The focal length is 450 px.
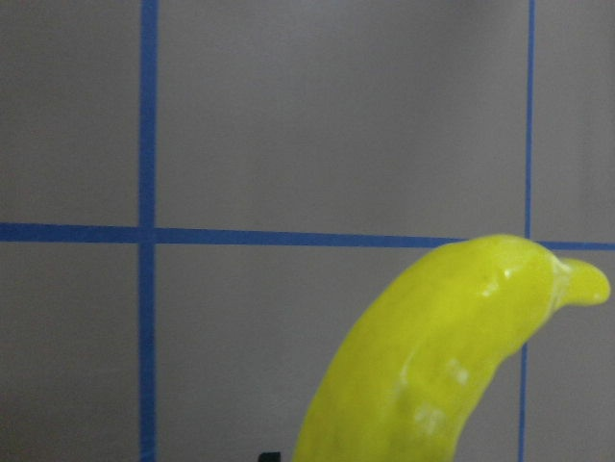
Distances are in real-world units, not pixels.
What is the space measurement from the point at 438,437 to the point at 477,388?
25mm

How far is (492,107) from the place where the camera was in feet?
1.422

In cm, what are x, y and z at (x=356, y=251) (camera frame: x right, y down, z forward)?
(3.9, 1.5, 35.2)

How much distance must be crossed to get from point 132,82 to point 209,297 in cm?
14.1

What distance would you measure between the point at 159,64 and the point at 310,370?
0.763 ft

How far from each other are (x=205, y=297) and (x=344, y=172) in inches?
5.56

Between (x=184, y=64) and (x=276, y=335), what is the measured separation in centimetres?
19.1

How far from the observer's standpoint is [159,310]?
276mm

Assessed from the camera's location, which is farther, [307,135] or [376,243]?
[376,243]

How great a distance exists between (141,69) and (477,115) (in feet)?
0.993

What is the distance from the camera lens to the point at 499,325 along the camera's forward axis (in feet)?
0.442

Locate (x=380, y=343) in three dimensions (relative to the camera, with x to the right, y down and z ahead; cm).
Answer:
(2.1, 3.3, 13.2)

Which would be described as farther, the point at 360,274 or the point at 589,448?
the point at 589,448

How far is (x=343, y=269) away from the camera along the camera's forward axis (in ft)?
1.135

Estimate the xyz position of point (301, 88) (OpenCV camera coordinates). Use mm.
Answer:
(-5, -105, 324)

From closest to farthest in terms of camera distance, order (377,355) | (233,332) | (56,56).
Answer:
1. (377,355)
2. (56,56)
3. (233,332)

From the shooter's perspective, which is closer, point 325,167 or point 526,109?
point 325,167

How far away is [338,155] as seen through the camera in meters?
0.342

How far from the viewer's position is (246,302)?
0.305m

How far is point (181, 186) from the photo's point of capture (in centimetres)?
28.1

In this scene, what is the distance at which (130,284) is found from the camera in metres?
0.267

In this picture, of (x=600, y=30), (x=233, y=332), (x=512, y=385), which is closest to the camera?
(x=233, y=332)

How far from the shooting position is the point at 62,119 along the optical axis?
0.247m
